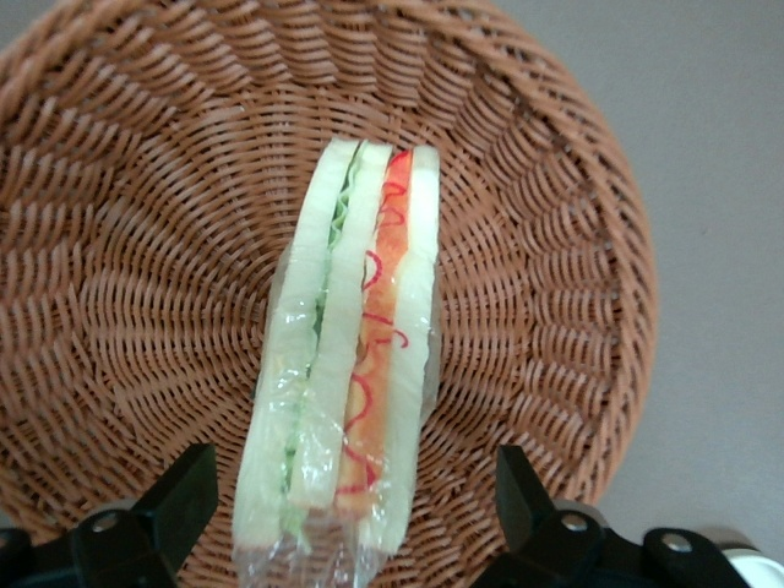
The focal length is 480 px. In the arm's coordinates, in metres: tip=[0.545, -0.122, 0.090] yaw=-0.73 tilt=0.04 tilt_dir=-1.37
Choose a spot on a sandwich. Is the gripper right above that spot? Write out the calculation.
Sandwich: at (349, 368)
Spot straight below the gripper: (360, 452)
Gap right in the picture: about -0.002 m
Gap up in the picture: about 0.036 m
Picture right, in the arm's axes = (cos(yaw), sin(yaw)) = (cos(-0.73), sin(-0.73)) = (0.745, -0.667)
Picture up, in the arm's axes = (-sin(yaw), cos(yaw)) = (0.667, 0.745)
Move = gap right * picture right + gap up * picture up = -0.002 * (0.745, -0.667) + 0.036 * (0.667, 0.745) = (0.023, 0.028) m
Target = tip + move = (0.545, -0.122) + (0.023, 0.028) = (0.568, -0.094) m
Length of the move = sqrt(0.023^2 + 0.028^2) = 0.036 m
Lined up (within 0.02 m)? 0.036 >= 0.02, so no
